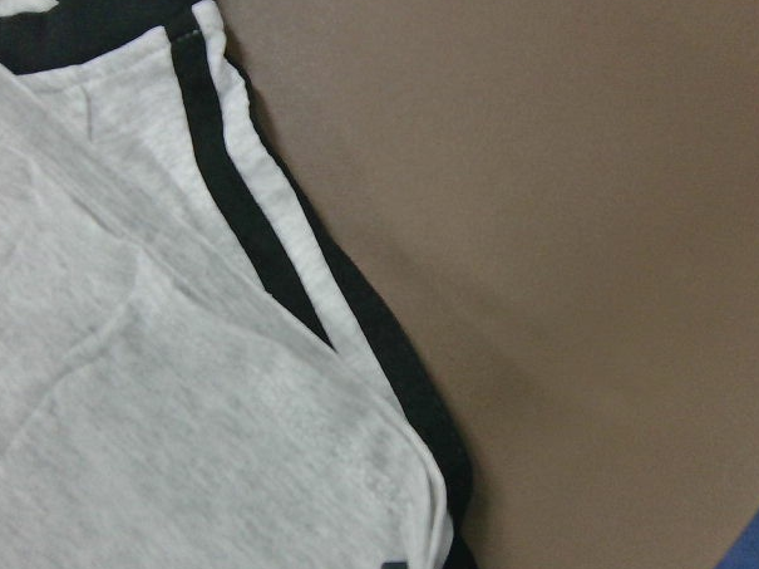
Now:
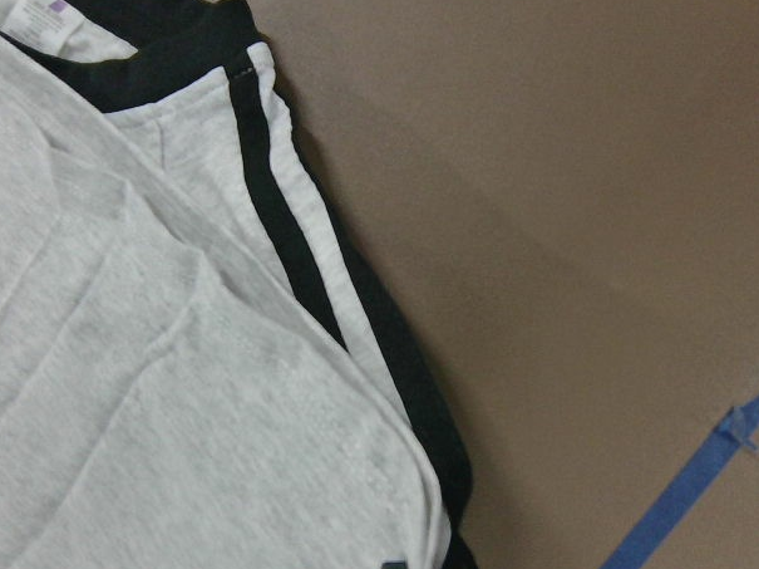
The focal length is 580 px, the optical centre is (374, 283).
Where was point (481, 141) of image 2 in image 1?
[511, 106]
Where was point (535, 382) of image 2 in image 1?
[583, 397]
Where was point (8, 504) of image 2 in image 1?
out of view
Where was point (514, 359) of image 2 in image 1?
[557, 370]
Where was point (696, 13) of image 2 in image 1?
out of view
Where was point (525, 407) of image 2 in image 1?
[571, 429]
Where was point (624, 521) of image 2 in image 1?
out of view
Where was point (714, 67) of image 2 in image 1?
out of view
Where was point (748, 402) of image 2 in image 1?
out of view
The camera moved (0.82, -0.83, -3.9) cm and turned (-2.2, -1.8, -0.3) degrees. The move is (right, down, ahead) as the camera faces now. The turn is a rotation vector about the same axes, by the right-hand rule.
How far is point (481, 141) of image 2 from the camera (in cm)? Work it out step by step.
Same point in image 1: (511, 106)
Lens distortion: small
With the camera's turn undone = (511, 106) rotated by (2.2, 1.8, 0.3) degrees = (533, 81)
Parallax in y = 81 - 141 = -60 px
Pixels from centre = 81 - 283 = -202 px
Depth = (focal length · move down - pixels from centre · move ahead) / parallax = (580 · (-0.83) - (-202) · (-3.9)) / (-60) = (-481.4 - 787.8) / (-60) = -1269.2 / (-60) = 21.2 cm
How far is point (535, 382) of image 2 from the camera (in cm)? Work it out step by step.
Same point in image 1: (583, 397)
Lens distortion: small
With the camera's turn undone = (583, 397) rotated by (2.2, 1.8, 0.3) degrees = (602, 376)
Parallax in x = 602 - 535 = 67 px
Pixels from centre = 602 - 374 = 228 px
Depth = (focal length · move right - pixels from centre · move ahead) / parallax = (580 · 0.82 - 228 · (-3.9)) / 67 = (475.6 - (-889.2)) / 67 = 1364.8 / 67 = 20.4 cm
